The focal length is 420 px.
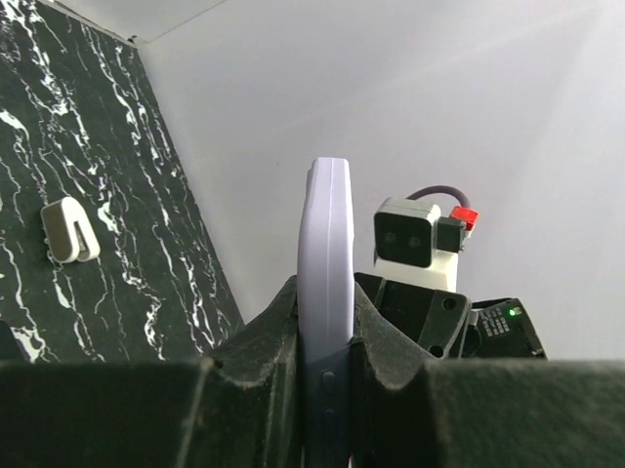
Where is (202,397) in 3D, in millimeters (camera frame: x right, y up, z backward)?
(-10, -14, -37)

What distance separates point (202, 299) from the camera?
2.170 feet

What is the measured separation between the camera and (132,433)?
0.103ft

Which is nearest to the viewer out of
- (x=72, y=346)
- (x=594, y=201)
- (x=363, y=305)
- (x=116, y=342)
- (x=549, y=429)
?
(x=549, y=429)

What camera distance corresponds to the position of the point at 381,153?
2.351 feet

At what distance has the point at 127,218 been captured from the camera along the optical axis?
1.831 feet

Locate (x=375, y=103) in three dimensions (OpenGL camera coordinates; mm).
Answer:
(107, 219, -707)

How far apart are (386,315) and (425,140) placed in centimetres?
49.0

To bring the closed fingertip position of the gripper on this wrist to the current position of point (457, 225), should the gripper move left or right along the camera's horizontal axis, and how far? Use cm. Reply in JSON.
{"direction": "right", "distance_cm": 9.3}

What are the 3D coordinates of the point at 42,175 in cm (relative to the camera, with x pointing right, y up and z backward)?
(-28.2, 6.2, -45.3)

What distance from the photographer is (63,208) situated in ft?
1.404

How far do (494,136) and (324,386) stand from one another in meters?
0.669

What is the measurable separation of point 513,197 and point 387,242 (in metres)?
0.476

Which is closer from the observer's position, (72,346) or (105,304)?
(72,346)

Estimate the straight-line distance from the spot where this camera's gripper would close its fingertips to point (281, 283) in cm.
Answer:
64.7

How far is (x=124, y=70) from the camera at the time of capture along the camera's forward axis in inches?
26.83

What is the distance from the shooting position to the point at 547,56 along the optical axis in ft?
2.066

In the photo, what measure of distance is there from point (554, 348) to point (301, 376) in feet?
2.424

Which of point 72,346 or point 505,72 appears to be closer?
point 72,346

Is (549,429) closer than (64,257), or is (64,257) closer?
(549,429)

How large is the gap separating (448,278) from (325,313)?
0.687 ft

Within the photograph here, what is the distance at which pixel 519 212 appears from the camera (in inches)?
26.51

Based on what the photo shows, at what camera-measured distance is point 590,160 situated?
0.634 meters

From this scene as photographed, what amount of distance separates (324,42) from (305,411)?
718mm

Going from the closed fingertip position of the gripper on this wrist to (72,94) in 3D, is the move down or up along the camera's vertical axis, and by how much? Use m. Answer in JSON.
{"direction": "up", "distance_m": 0.196}

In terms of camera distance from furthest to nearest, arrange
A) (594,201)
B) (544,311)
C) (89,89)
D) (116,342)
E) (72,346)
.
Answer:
(544,311)
(594,201)
(89,89)
(116,342)
(72,346)

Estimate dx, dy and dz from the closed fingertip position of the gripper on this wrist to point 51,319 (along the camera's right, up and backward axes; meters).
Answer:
(-0.249, -0.061, -0.253)
